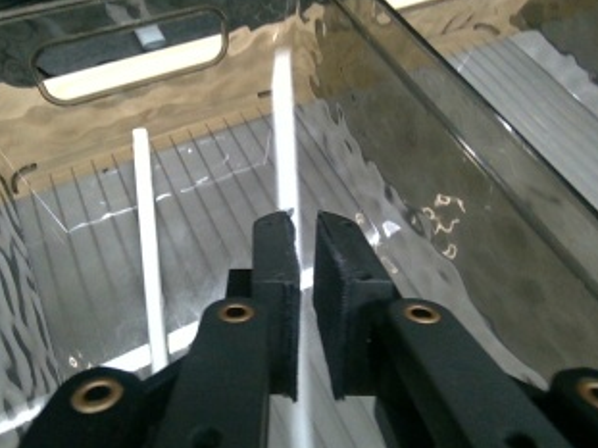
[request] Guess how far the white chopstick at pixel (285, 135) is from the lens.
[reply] 22.3 cm
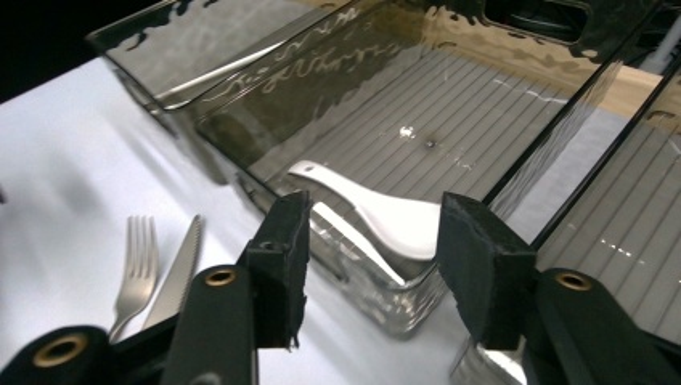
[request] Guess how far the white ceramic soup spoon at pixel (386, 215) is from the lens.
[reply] 21.8 cm
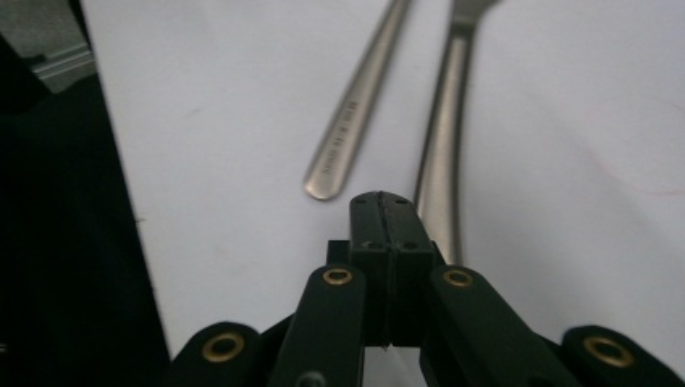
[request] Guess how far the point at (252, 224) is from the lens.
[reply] 11.8 cm
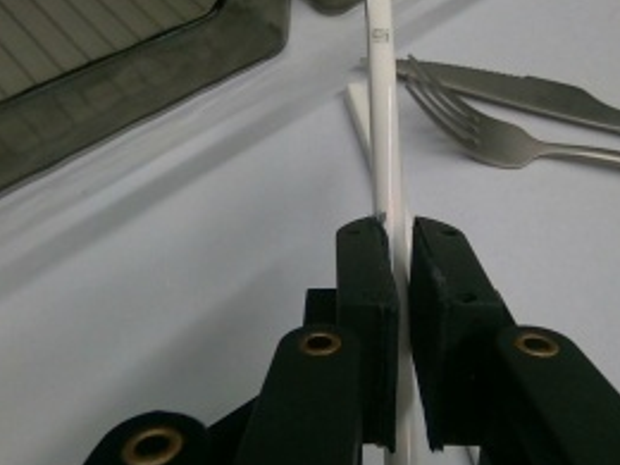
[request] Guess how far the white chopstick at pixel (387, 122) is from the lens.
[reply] 12.3 cm
